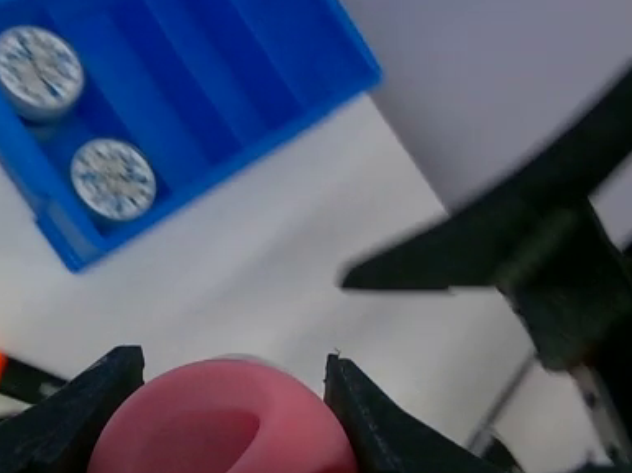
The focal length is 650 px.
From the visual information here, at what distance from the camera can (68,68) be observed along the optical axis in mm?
466

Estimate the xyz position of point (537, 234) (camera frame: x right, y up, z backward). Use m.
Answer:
(0.079, 0.000, -0.240)

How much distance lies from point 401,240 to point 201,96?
362 millimetres

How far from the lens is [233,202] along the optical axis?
1.977 feet

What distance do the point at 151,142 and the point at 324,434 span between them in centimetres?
50.9

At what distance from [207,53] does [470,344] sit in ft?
1.36

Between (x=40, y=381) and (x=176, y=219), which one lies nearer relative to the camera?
(x=40, y=381)

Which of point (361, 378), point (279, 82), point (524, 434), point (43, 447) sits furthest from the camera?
point (524, 434)

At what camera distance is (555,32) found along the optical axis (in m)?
0.64

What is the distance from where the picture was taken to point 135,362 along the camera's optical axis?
0.429 feet

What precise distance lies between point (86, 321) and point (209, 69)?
0.904 ft

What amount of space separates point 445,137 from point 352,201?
0.16 meters

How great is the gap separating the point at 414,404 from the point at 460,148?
29.7 cm

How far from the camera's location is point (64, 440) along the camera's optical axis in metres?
0.09

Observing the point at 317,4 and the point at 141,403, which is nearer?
the point at 141,403

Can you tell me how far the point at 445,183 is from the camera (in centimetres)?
79.7

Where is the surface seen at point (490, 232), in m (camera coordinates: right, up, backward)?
(0.061, 0.001, -0.234)

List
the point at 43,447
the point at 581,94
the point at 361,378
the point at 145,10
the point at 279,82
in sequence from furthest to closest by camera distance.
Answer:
1. the point at 581,94
2. the point at 279,82
3. the point at 145,10
4. the point at 361,378
5. the point at 43,447

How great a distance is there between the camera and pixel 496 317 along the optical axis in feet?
2.50

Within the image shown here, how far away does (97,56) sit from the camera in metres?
0.56

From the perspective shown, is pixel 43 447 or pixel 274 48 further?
pixel 274 48

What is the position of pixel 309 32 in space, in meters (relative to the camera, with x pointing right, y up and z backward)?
(-0.008, 0.202, -0.661)

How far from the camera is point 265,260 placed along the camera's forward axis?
603 millimetres
